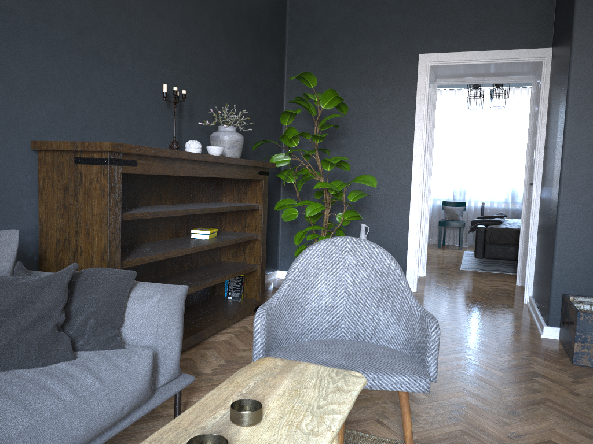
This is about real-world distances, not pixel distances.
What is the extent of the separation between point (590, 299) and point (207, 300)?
8.73 ft

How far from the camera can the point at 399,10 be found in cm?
490

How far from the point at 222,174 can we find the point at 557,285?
95.8 inches

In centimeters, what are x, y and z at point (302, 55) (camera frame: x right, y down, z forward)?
(6, -179, 525)

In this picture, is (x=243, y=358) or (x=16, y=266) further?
(x=243, y=358)

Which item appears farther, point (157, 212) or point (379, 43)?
point (379, 43)

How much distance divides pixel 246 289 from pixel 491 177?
6.34m

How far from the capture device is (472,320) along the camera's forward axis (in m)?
4.02

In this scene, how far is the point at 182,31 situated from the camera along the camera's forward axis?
3.50 metres

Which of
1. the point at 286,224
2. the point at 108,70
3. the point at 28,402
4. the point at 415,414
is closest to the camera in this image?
the point at 28,402

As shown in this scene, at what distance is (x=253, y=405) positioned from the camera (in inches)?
41.5

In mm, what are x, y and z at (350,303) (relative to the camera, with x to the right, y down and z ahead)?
(216, 294, 2050)

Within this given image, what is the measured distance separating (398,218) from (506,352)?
2.03 meters

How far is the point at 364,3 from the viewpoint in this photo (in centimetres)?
501

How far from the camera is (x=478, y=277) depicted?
19.6 feet

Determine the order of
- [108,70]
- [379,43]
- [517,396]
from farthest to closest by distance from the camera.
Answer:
1. [379,43]
2. [108,70]
3. [517,396]

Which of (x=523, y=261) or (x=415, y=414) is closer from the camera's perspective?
(x=415, y=414)

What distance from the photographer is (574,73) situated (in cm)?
346

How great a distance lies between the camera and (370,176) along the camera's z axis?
12.6 ft

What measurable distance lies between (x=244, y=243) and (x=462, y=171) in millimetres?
6174

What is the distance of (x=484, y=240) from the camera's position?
21.2ft

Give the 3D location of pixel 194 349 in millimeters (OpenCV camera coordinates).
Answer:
(-615, 719, 3088)

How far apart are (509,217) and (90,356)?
8461 millimetres
